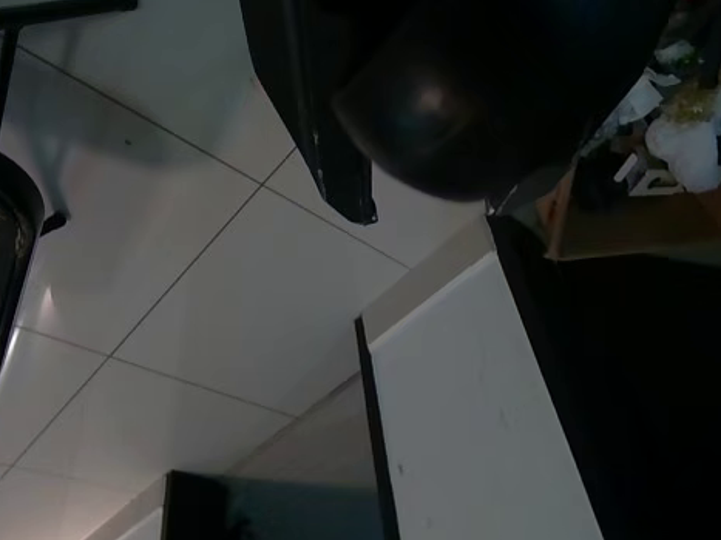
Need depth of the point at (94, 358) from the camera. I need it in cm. 107.1 cm
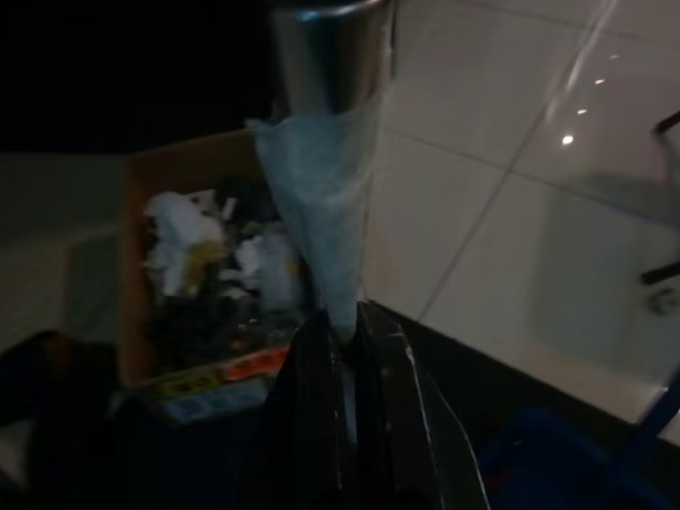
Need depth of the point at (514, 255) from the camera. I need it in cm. 83.9 cm
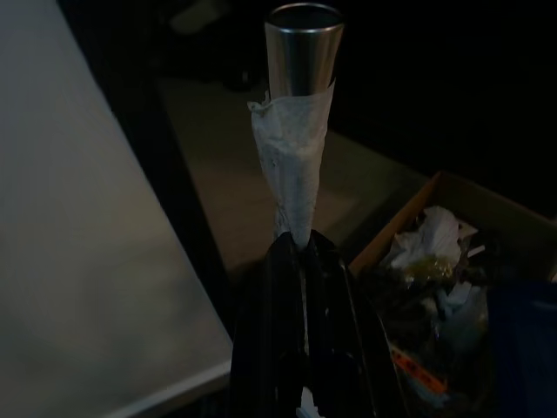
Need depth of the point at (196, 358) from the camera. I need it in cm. 55.3 cm
